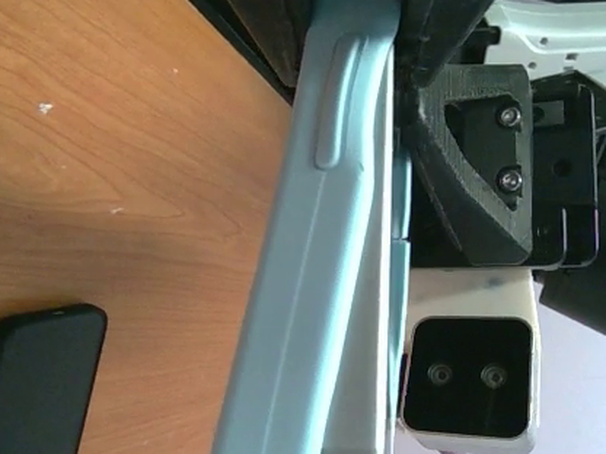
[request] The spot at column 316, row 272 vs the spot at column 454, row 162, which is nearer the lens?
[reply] the spot at column 316, row 272
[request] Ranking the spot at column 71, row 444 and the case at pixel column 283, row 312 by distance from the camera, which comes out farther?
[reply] the spot at column 71, row 444
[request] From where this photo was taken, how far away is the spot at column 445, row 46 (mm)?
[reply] 77 mm
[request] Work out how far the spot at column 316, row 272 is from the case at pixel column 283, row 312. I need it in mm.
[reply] 6 mm
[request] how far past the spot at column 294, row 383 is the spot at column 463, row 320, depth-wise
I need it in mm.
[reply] 130 mm
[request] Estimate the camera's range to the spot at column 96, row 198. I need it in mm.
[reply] 342 mm
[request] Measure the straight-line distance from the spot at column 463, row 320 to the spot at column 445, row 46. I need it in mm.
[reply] 132 mm
